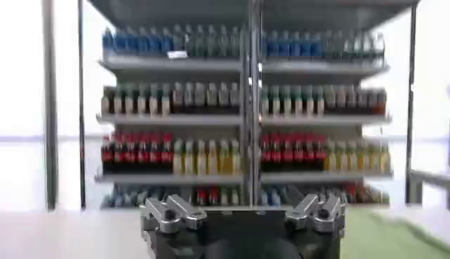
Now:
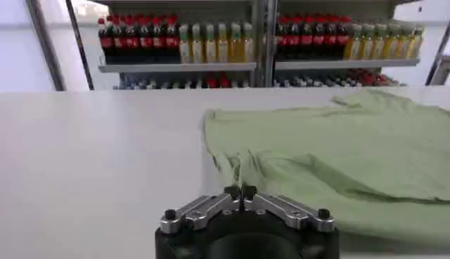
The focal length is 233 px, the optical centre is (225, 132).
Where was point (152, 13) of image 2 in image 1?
[151, 131]
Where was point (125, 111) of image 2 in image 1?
[108, 233]
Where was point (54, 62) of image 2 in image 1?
[53, 170]
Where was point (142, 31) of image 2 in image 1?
[141, 147]
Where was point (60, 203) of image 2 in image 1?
out of view
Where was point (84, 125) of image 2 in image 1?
[63, 251]
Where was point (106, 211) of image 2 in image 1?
out of view
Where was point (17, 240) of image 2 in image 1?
out of view
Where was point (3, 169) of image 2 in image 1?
out of view
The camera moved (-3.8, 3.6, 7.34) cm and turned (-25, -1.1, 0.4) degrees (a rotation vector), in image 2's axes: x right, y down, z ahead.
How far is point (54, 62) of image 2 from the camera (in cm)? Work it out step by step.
In image 1: (53, 170)
Lens distortion: small
With the camera's turn undone = (53, 170) rotated by (25, 1.1, -0.4) degrees = (56, 68)
Shift in y = 68 - 62 = 6 px, too small to triangulate
Depth by eye ≈ 183.9 cm
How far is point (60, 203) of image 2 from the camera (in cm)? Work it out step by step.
In image 1: out of view, so can't triangulate
Depth by eye ≈ 28.8 cm
